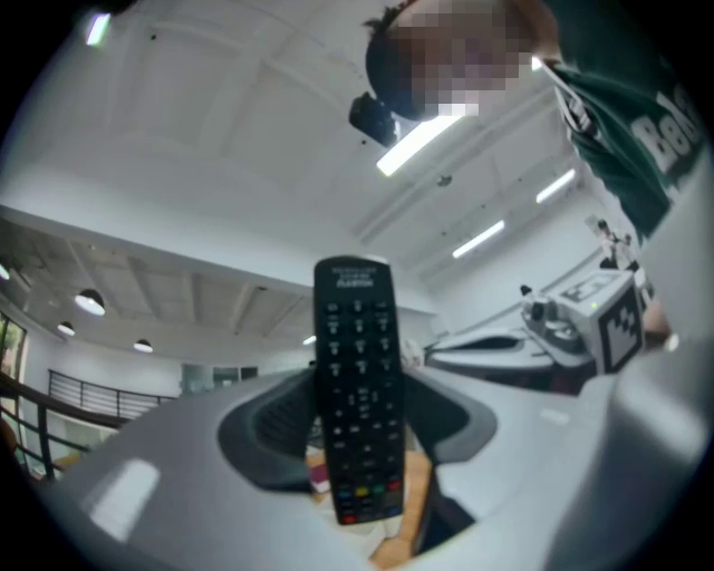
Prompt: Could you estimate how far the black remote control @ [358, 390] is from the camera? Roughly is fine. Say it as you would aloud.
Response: Ten centimetres

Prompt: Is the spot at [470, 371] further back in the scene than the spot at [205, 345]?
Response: No

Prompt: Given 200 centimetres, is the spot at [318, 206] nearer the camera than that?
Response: No

